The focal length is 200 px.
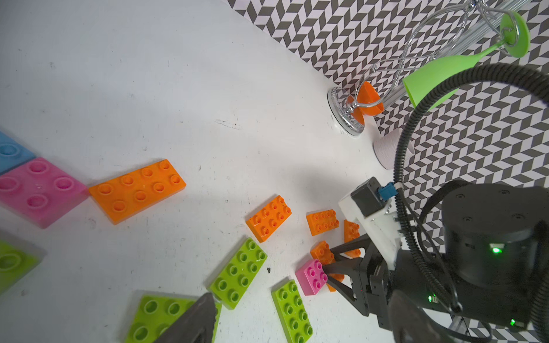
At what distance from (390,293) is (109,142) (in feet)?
1.055

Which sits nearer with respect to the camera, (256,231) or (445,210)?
(445,210)

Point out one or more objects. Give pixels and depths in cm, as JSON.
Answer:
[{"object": "lime brick", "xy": [165, 318], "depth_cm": 15.8}]

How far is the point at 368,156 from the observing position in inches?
22.10

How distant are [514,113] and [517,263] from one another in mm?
623

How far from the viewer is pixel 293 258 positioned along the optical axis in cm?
26.4

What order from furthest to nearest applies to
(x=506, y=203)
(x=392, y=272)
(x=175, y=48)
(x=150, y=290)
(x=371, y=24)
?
(x=371, y=24), (x=175, y=48), (x=392, y=272), (x=150, y=290), (x=506, y=203)

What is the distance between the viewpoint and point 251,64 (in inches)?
15.48

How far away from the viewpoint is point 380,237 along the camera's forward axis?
0.208m

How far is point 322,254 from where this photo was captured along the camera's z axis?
0.933 feet

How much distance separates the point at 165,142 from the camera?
231mm

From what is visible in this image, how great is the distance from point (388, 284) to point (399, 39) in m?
0.647

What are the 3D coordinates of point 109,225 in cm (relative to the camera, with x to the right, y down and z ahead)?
(-13.6, 4.3, 17.3)

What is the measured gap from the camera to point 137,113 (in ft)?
0.743

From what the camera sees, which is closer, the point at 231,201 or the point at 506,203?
the point at 506,203

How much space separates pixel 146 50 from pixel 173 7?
114 millimetres

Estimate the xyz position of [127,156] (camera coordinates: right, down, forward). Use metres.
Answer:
(-0.141, -0.013, 0.203)

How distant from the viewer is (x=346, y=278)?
0.276 meters
